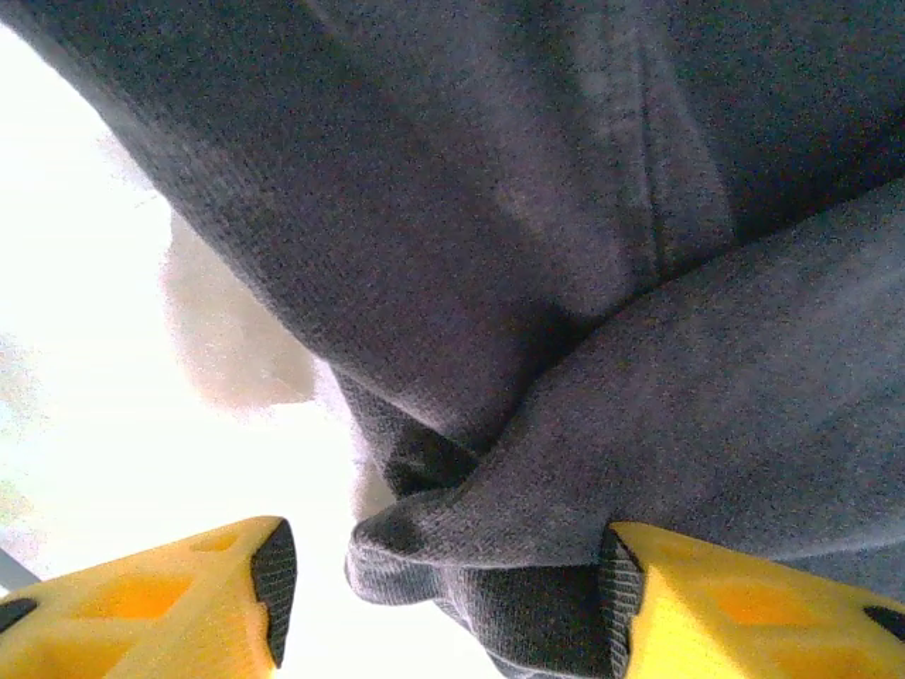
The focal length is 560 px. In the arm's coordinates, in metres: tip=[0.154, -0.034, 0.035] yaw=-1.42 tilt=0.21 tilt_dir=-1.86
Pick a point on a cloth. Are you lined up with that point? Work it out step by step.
Cloth: pixel (478, 198)
Where the gripper would land: (448, 547)
Gap right in the image ~ 0.007 m
Gap up in the image ~ 0.055 m
Image right, in the arm's axes = (cos(yaw), sin(yaw)) = (cos(-1.42), sin(-1.42)) = (0.150, -0.989)
Image up, in the arm's axes = (-sin(yaw), cos(yaw)) = (0.989, 0.150)
Move = gap right * image right + gap up * image up = 0.007 * (0.150, -0.989) + 0.055 * (0.989, 0.150) = (0.055, 0.001) m
Goal = tip + move = (0.154, -0.034) + (0.055, 0.001) = (0.209, -0.033) m
Distance to move = sqrt(0.055**2 + 0.001**2) = 0.055 m
Lined up (within 0.02 m)? 0.055 >= 0.02, so no
